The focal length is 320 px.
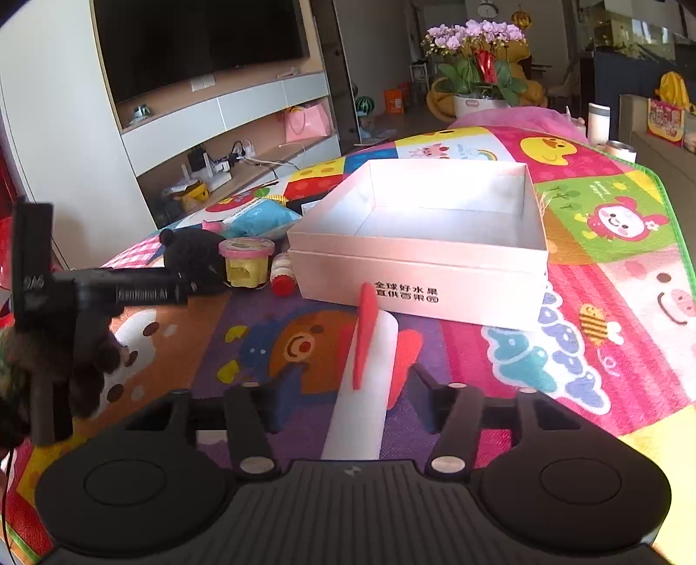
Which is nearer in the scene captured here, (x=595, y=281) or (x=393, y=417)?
(x=393, y=417)

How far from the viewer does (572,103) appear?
244.4cm

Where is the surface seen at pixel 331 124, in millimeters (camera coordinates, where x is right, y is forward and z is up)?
(-154, 2181, 1252)

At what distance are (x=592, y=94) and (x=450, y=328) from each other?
7.490 ft

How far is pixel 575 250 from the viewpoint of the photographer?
29.6 centimetres

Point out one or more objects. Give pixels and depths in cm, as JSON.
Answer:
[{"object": "white cup", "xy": [598, 124], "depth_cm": 56.9}, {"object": "flower pot", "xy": [479, 83], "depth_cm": 95.1}, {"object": "red cap", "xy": [283, 287], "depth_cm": 28.8}, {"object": "play mat", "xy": [609, 244], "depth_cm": 29.1}, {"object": "TV shelf wall", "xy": [224, 126], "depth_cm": 136.6}, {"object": "pink-lidded yellow tub", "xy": [246, 261], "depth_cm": 28.6}]

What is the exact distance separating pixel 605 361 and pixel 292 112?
2.294 m

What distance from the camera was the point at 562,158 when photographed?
0.426 m

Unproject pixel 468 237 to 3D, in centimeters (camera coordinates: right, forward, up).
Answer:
(12.0, 31.8, 5.8)

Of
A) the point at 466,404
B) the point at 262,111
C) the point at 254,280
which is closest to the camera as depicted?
the point at 466,404

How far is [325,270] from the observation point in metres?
0.256

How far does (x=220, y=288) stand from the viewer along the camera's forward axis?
31.3 centimetres

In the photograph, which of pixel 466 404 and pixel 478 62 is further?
pixel 478 62

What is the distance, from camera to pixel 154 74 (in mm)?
1005

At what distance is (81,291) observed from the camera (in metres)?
0.152

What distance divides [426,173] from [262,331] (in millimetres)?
251

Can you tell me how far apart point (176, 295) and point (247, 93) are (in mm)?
1683

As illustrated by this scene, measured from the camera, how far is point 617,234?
0.296 metres
